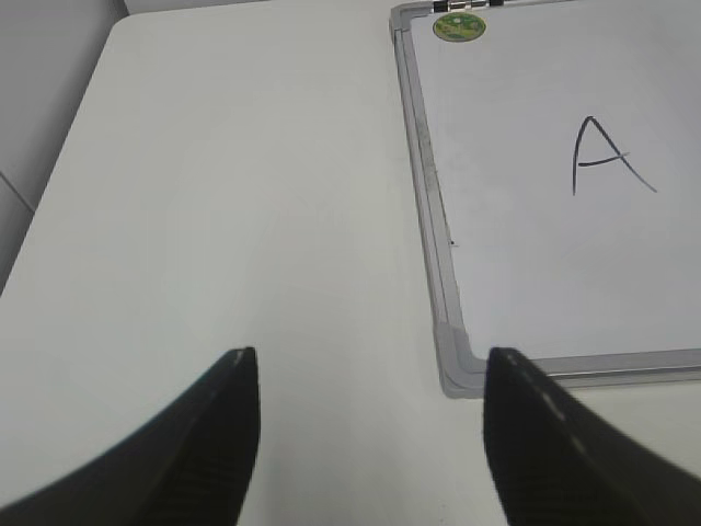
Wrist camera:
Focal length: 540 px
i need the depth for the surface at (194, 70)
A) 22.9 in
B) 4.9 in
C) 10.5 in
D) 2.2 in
A
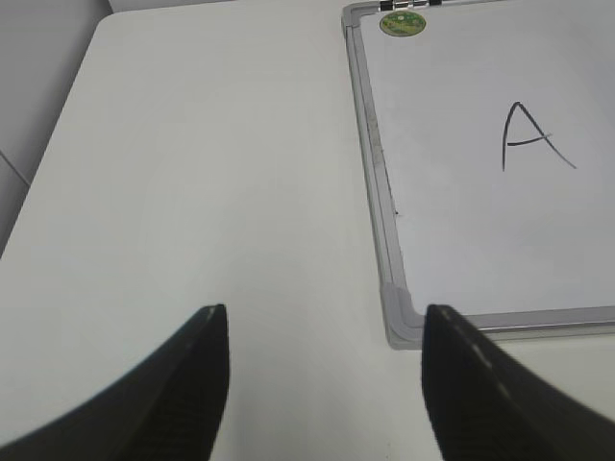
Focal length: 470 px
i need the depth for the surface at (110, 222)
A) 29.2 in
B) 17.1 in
B
